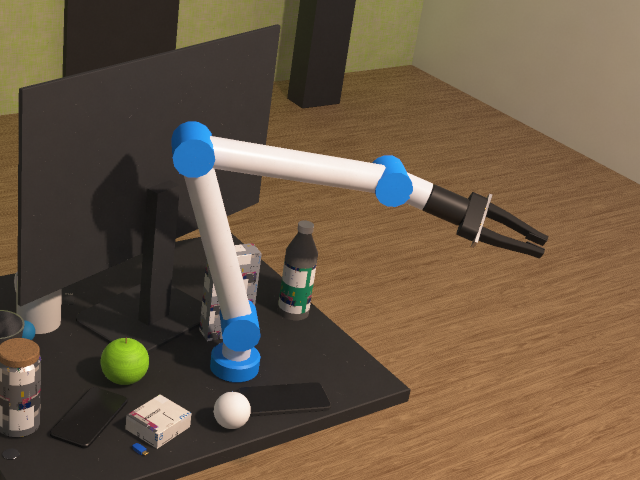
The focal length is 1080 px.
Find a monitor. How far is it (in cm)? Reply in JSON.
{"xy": [128, 177], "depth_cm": 180.5}
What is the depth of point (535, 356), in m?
3.282
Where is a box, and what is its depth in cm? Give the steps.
Location: (158, 421)
Edges: (136, 435), (180, 406)
Apparent span = √((180 − 136)² + (435 − 406)²) = 53 px
True span ≈ 8.5 cm
Distance from the camera = focal length × true span / apparent span = 1080 × 8.5 / 53 = 173.2 cm
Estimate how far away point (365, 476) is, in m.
2.684
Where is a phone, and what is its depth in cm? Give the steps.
Location: (286, 398)
Edges: (249, 401), (326, 396)
Apparent span = √((326 − 249)² + (401 − 396)²) = 77 px
True span ≈ 13.7 cm
Distance from the camera = focal length × true span / apparent span = 1080 × 13.7 / 77 = 192.2 cm
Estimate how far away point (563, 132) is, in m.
4.878
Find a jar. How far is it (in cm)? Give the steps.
Location: (19, 387)
Edges: (20, 338), (20, 436)
Apparent span = 436 − 338 = 98 px
True span ≈ 15.4 cm
Distance from the camera = focal length × true span / apparent span = 1080 × 15.4 / 98 = 169.7 cm
